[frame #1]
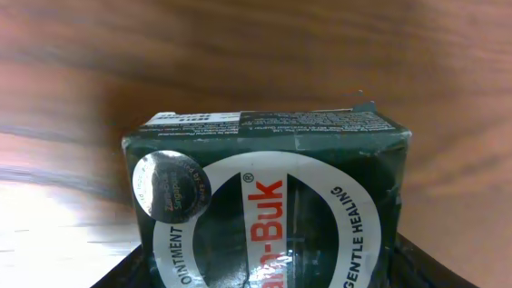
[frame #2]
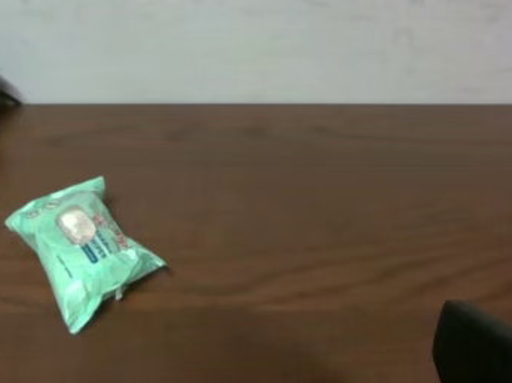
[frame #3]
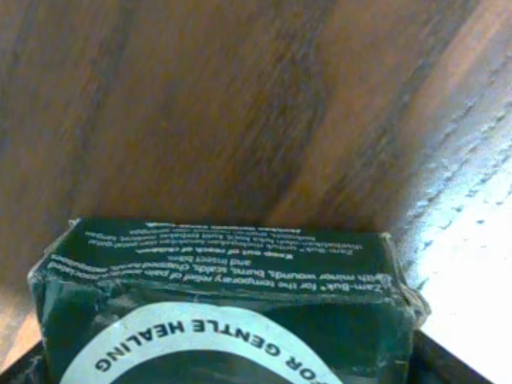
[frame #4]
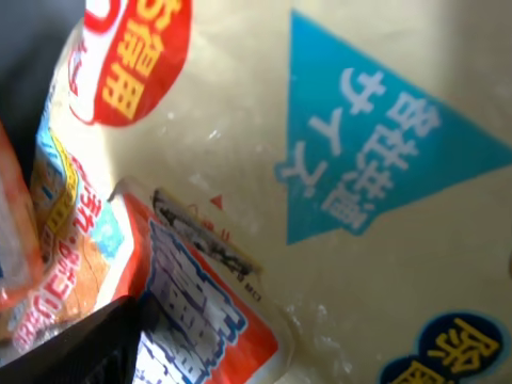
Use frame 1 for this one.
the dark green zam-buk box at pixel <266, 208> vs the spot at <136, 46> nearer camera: The dark green zam-buk box at pixel <266, 208>.
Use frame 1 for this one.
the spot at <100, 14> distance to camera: 9.8 centimeters.
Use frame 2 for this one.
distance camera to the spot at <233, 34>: 56.6 centimeters.
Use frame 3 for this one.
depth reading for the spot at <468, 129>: 8.3 centimeters.
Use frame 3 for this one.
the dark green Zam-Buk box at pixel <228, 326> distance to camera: 7.1 centimeters.
